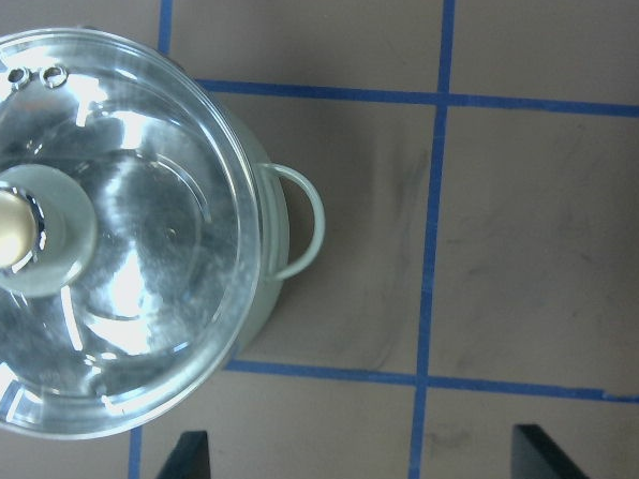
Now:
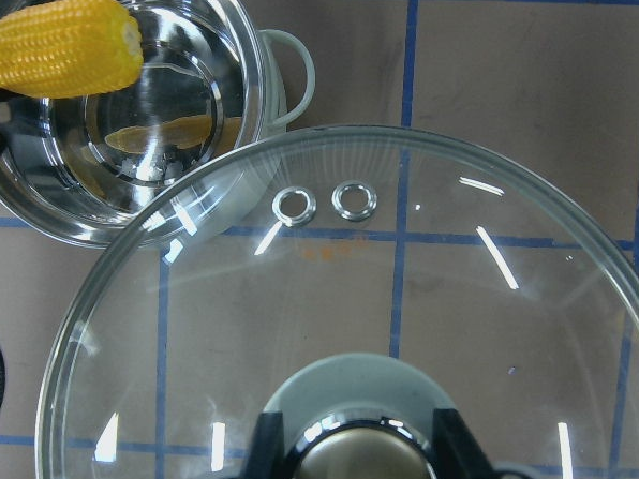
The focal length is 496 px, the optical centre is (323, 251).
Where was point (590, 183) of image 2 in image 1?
out of view
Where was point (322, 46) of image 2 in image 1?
[334, 156]
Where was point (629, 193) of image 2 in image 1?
out of view
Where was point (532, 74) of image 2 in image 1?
[580, 196]
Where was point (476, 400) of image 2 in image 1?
out of view
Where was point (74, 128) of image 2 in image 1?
hidden
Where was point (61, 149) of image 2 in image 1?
hidden
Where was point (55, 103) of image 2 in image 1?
hidden
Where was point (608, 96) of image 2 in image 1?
out of view
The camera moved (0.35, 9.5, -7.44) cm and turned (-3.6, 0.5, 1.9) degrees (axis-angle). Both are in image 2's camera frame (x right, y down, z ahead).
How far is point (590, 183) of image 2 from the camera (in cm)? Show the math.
Match in image 1: out of view, so can't triangulate
Depth ≈ 48.9 cm
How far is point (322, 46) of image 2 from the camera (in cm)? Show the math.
Match in image 1: (334, 156)
Lens distortion: small
With the camera's turn undone = (334, 156) rotated by (3.6, -0.5, -1.9) degrees = (326, 123)
Shift in y = 123 − 46 = 77 px
Pixels from centre = 123 − 251 = -128 px
Depth = (focal length × move down − pixels from centre × move ahead) ÷ shift = (496 × 9.5 − (-128) × (-7.44)) ÷ 77 = (4712 − 952.32) ÷ 77 = 3759.68 ÷ 77 = 48.8 cm
